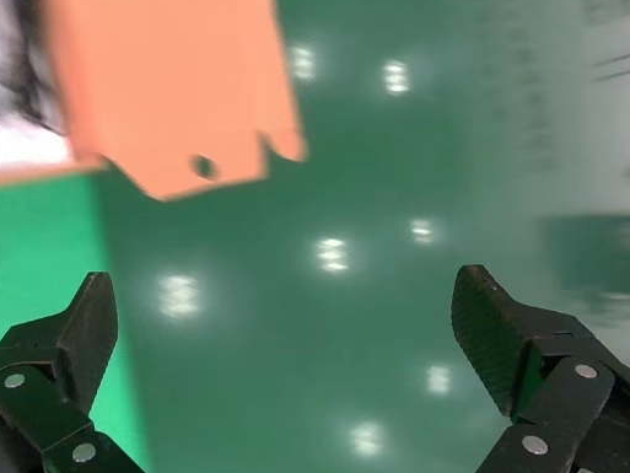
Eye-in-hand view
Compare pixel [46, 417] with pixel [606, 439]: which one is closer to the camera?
I'd say pixel [46, 417].
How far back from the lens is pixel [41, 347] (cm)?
Looks like 10.3 centimeters.
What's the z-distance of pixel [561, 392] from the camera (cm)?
Around 9.8 centimeters.
